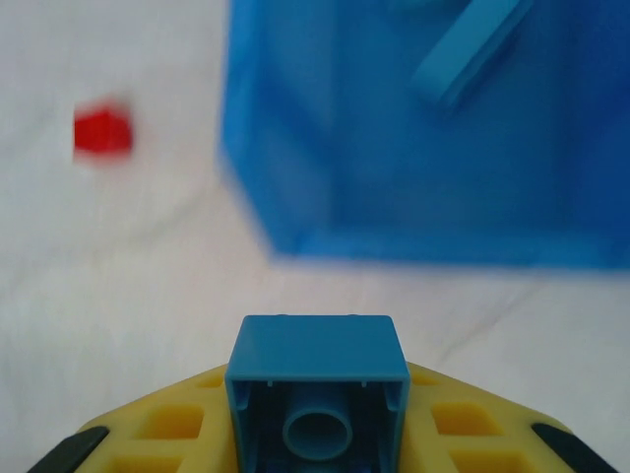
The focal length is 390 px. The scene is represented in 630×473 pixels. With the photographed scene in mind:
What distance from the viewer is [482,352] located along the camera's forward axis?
208 millimetres

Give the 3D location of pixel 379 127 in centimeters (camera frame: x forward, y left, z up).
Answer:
(23.0, -4.1, 6.6)

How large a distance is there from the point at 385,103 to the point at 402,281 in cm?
10.5

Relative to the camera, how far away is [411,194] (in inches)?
8.74

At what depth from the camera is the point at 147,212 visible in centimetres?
27.4

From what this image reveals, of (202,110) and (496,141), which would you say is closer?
(496,141)

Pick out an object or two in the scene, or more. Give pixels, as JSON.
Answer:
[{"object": "light blue brick", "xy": [316, 380]}]

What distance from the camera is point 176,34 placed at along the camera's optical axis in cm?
28.0

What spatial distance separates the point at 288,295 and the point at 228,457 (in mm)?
182

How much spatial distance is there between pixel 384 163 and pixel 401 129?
22 mm

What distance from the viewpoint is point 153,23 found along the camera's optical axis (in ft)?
0.941

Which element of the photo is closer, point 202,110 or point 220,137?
point 220,137

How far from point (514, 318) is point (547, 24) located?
16.0 cm

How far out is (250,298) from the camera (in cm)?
24.7

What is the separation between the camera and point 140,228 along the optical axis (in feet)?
0.900

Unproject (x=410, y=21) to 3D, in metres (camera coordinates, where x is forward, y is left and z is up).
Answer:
(0.229, -0.060, 0.129)

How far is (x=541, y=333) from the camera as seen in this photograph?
201 millimetres

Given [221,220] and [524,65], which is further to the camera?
[221,220]
